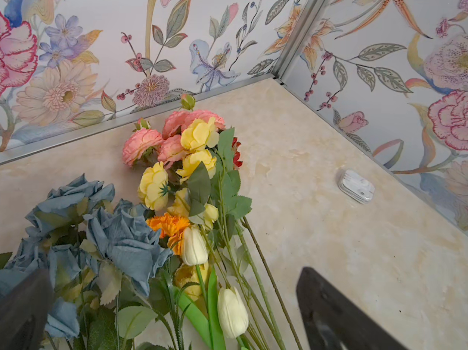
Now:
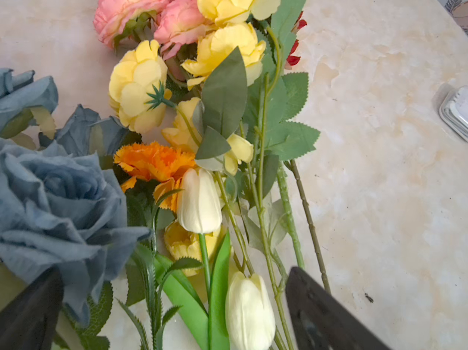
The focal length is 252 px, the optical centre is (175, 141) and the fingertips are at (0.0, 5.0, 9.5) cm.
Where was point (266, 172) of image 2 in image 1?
[228, 225]
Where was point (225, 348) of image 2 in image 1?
[221, 341]
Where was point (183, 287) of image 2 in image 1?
[190, 301]
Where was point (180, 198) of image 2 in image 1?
[183, 244]
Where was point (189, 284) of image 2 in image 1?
[194, 300]
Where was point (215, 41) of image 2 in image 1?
[191, 159]
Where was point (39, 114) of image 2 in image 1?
[106, 203]
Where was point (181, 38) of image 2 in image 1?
[172, 158]
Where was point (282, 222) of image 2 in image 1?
[244, 257]
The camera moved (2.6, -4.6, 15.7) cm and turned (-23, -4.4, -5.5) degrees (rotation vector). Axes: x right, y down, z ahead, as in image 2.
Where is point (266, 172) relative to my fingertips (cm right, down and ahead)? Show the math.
Same point in image 1: (228, 225)
Lens distortion: small, but non-square pixels can throw off triangulation
Depth by eye ~ 18.7 cm
Right of the camera = (x - centre x) * depth / focal length = (266 - 175) * 18.7 / 252 = 6.8 cm
Down from the camera = (y - centre y) * depth / focal length = (172 - 141) * 18.7 / 252 = 2.3 cm
From the fingertips = (right, down, depth) - fingertips = (6.8, 2.3, 18.7) - (0.0, 5.0, 9.5) = (6.8, -2.7, 9.2) cm
Between the fingers? no
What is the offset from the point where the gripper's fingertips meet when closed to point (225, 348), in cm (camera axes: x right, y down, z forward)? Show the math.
Same point in image 1: (221, 341)
Lens distortion: small
Corrected for the turn = (221, 341) rotated by (23, 4.4, 5.5) degrees = (219, 216)
Shift in y = 216 - 348 = -132 px
Pixels from centre = 216 - 141 = 75 px
Depth = (focal length * move down - pixels from centre * move ahead) / shift = (252 * (-4.6) - 75 * 15.7) / (-132) = (-1159.2 - 1177.5) / (-132) = -2336.7 / (-132) = 17.7 cm
Right of the camera ~ 3.5 cm
Down from the camera ~ 13.7 cm
From the fingertips = (right, down, depth) - fingertips = (3.5, 13.7, 17.7) - (0.0, 5.0, 9.5) = (3.5, 8.7, 8.2) cm
Between the fingers? no
